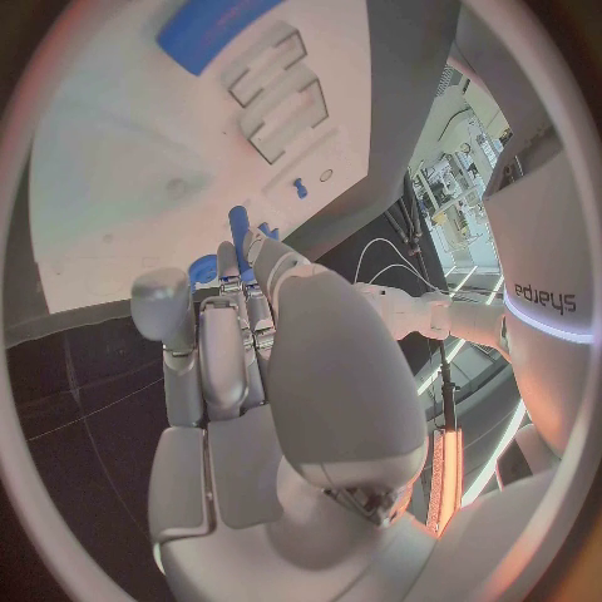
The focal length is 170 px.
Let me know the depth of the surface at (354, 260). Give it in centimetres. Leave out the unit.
73.1
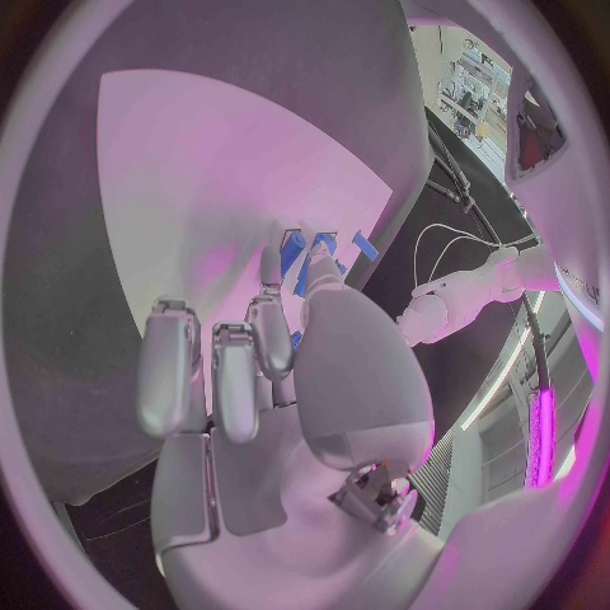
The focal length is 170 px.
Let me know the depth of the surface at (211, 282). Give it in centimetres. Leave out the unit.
12.3
